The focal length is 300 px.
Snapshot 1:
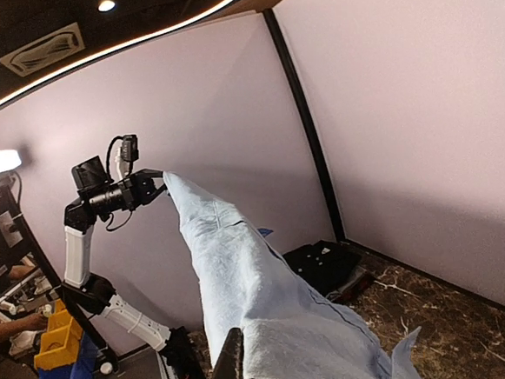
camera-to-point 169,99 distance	0.856 m
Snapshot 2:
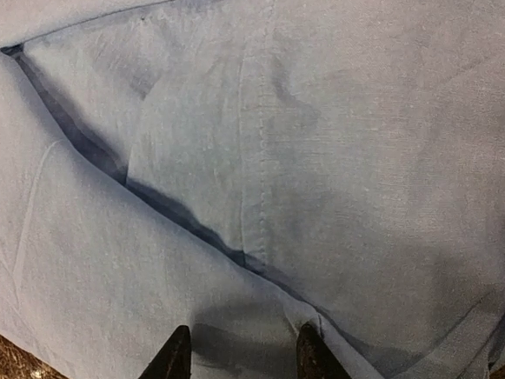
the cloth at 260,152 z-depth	0.084 m
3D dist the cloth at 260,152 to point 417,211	0.047 m
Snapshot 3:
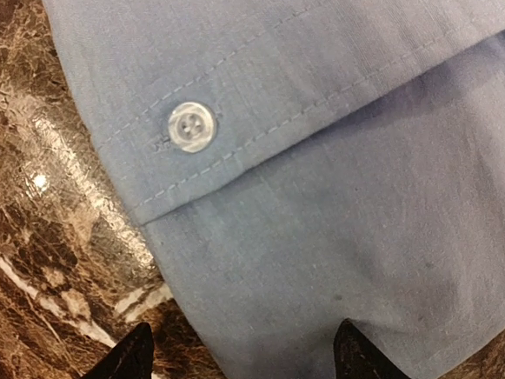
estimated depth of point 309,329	0.090 m
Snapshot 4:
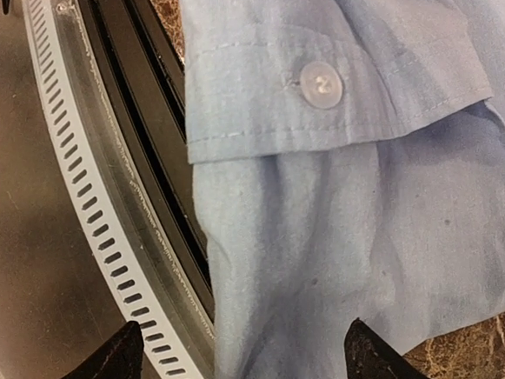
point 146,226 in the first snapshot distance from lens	0.883 m
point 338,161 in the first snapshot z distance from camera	1.038 m
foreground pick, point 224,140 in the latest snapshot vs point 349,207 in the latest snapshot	Point 224,140 in the latest snapshot
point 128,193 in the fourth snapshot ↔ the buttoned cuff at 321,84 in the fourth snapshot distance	0.158 m
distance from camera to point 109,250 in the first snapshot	0.842 m
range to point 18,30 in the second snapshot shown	0.121 m
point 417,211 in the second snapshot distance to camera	0.073 m
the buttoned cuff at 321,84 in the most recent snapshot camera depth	0.066 m
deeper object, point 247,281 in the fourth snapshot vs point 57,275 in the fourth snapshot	Point 57,275 in the fourth snapshot
